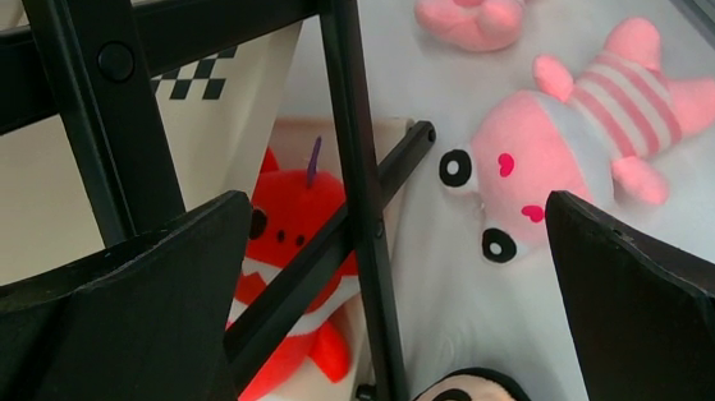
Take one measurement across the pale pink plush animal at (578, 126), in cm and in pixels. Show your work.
Actual size ≈ 11.6 cm
Edges: (549, 56), (610, 204)
Apparent size = √((610 − 549)² + (204 − 56)²) = 160 px
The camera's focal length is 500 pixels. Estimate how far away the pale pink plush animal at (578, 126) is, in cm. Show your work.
Distance from the camera = focal length × actual size ÷ apparent size = 500 × 11.6 ÷ 160 = 36.2 cm
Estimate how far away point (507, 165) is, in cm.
33.8
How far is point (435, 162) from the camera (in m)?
0.453
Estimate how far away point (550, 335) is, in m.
0.364
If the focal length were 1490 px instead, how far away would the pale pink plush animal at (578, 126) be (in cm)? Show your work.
Distance from the camera = focal length × actual size ÷ apparent size = 1490 × 11.6 ÷ 160 = 108.0 cm
